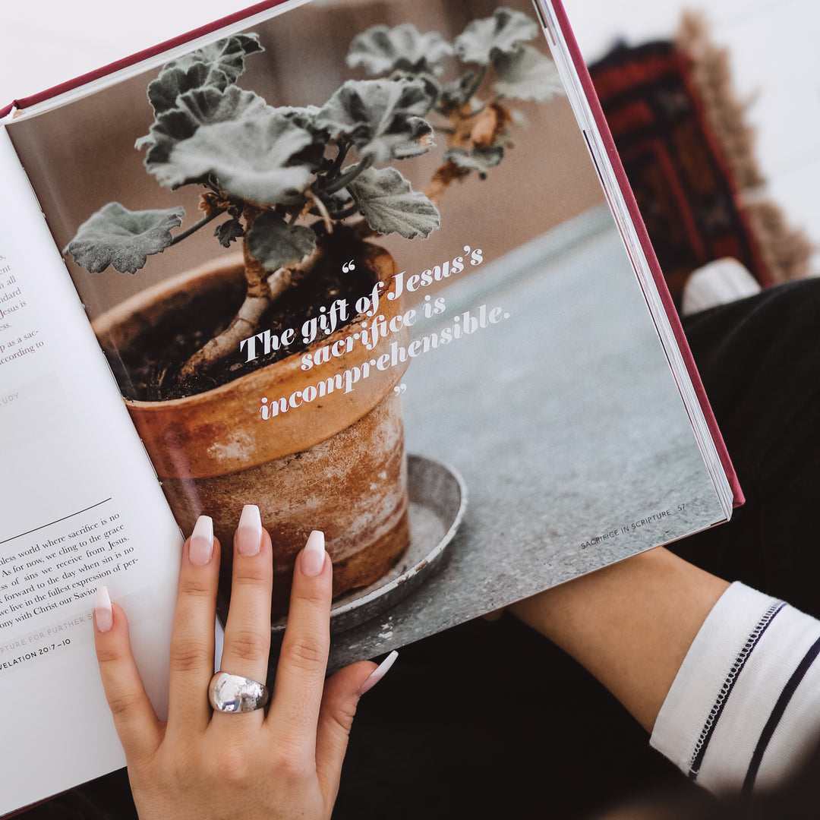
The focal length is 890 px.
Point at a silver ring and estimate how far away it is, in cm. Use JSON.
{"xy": [236, 693], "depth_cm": 30.1}
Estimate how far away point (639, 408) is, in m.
0.325
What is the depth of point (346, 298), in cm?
31.1
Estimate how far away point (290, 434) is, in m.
0.311
